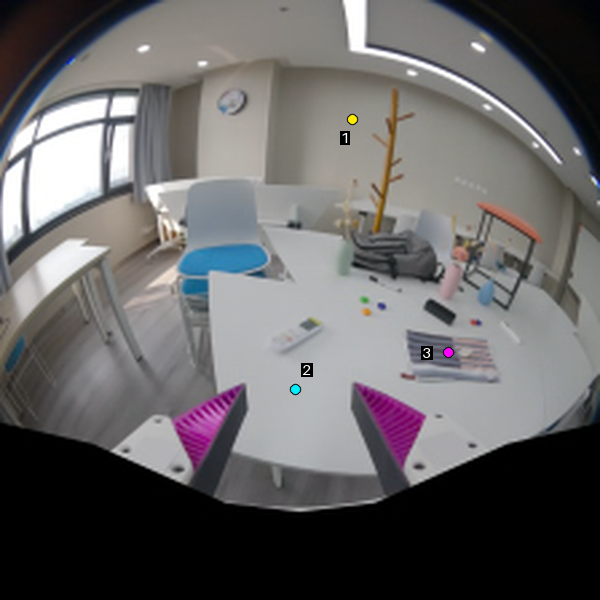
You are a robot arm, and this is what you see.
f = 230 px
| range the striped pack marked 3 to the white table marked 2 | 0.47 m |
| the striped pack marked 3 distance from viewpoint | 0.59 m |
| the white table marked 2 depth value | 0.49 m |
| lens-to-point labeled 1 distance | 2.16 m |
